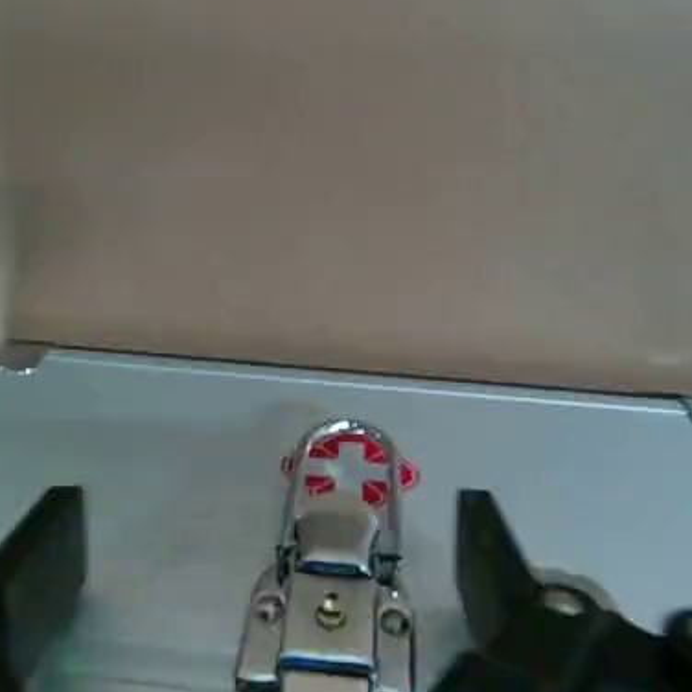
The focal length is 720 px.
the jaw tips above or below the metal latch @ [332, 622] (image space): Above
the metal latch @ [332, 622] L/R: Right
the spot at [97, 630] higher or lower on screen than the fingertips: Lower
